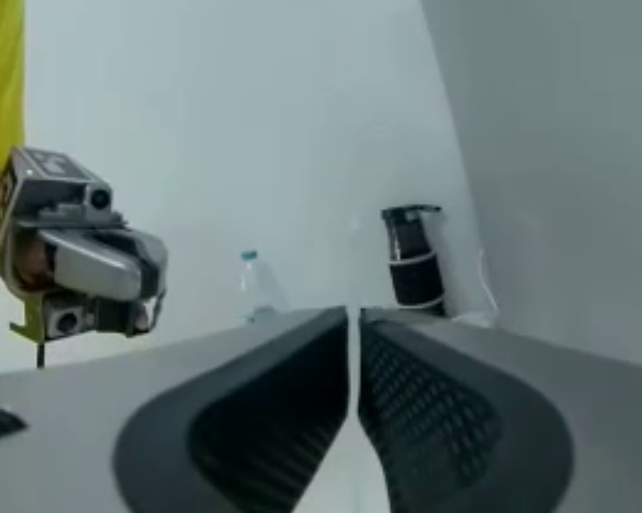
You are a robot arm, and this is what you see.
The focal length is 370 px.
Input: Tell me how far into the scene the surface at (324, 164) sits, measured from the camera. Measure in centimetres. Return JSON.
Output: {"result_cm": 73.0}
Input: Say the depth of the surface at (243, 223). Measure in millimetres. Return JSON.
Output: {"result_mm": 764}
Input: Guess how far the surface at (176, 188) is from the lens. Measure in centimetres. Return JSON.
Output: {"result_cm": 76.7}
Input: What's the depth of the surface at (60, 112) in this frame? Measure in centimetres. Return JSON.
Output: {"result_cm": 77.1}
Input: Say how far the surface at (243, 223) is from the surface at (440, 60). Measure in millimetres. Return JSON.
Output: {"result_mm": 499}
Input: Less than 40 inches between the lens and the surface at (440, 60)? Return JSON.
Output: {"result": true}
